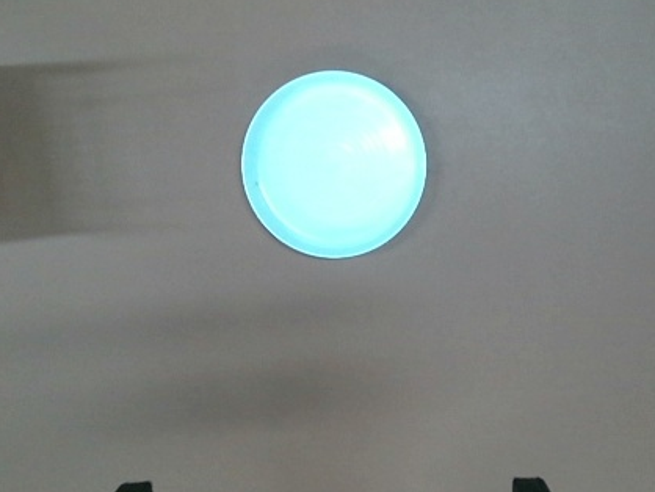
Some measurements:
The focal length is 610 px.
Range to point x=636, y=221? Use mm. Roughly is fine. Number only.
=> 602
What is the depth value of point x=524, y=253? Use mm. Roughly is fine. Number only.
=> 616
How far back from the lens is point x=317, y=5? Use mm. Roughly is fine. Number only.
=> 612
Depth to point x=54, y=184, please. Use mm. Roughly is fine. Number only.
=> 652
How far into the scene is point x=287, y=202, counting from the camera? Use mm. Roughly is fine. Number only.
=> 631
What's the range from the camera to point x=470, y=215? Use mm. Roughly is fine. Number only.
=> 618
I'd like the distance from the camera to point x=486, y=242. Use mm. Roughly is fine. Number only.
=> 619
